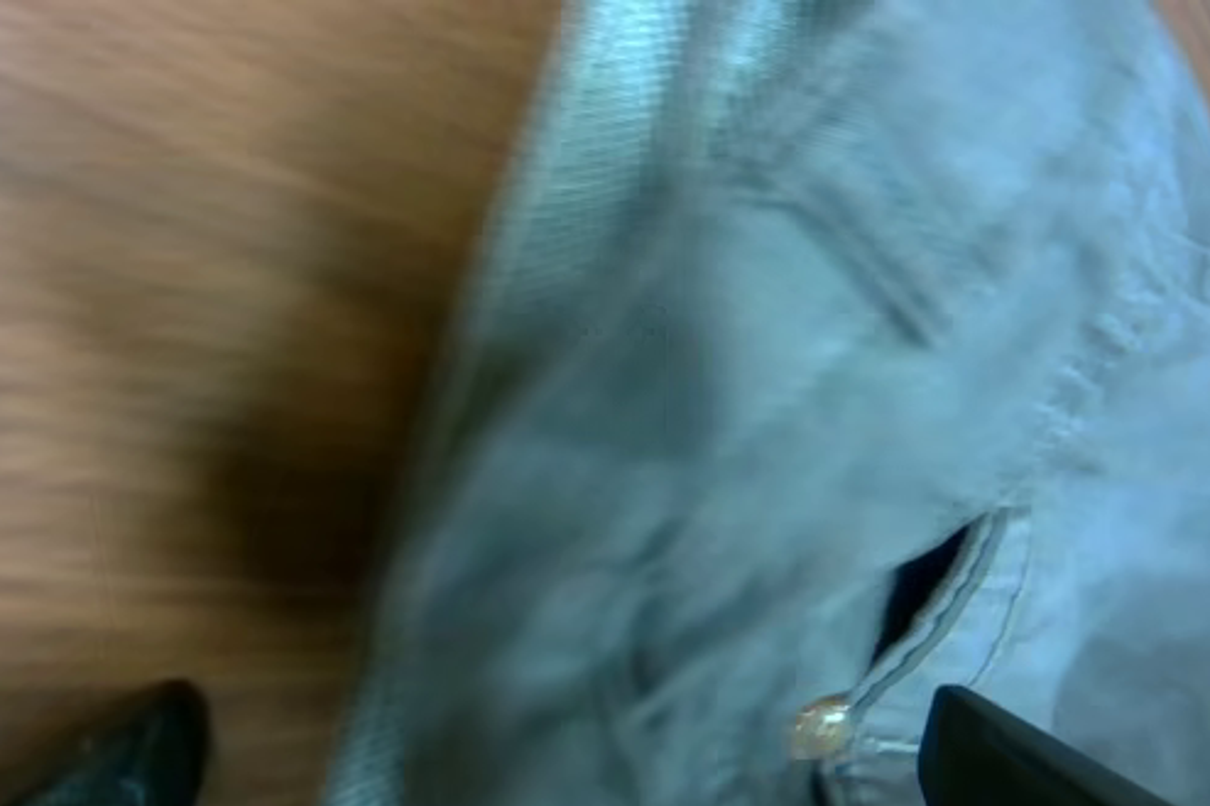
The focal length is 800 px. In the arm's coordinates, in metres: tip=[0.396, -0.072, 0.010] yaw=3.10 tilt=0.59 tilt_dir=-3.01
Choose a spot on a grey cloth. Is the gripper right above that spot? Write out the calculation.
Grey cloth: pixel (900, 297)
Spot straight below the gripper: (454, 618)
Gap right in the picture ~ 0.092 m
Gap up in the picture ~ 0.039 m
Picture right, in the arm's axes = (cos(yaw), sin(yaw)) = (cos(3.10), sin(3.10)) = (-0.999, 0.042)
Picture up, in the arm's axes = (-sin(yaw), cos(yaw)) = (-0.042, -0.999)
Move = gap right * picture right + gap up * picture up = 0.092 * (-0.999, 0.042) + 0.039 * (-0.042, -0.999) = (-0.094, -0.035) m
Goal = tip + move = (0.396, -0.072) + (-0.094, -0.035) = (0.302, -0.107) m
Length of the move = sqrt((-0.094)**2 + (-0.035)**2) = 0.100 m
Lined up (within 0.02 m)? 0.100 >= 0.02, so no
